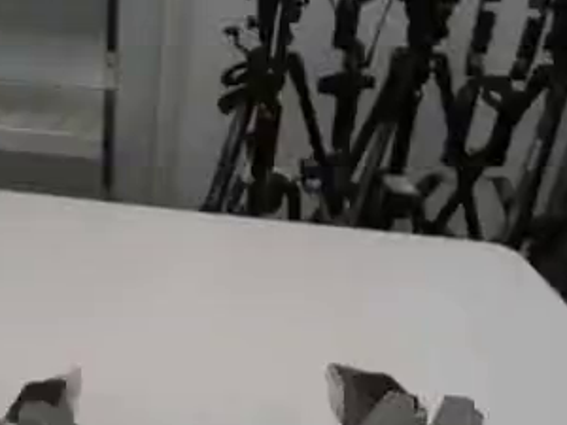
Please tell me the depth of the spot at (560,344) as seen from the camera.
19 in

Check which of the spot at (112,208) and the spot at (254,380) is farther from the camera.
the spot at (112,208)

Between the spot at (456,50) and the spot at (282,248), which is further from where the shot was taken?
the spot at (456,50)

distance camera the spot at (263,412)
14 in

